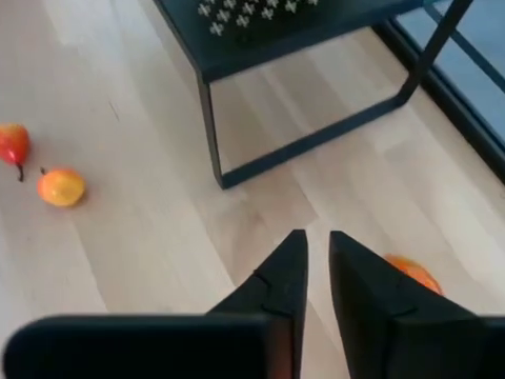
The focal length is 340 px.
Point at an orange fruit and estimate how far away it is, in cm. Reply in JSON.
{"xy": [62, 182], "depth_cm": 26.9}
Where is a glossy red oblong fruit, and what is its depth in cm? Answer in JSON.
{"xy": [6, 141], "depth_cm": 28.1}
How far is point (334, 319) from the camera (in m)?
0.280
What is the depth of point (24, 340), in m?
0.034
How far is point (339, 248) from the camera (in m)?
0.092
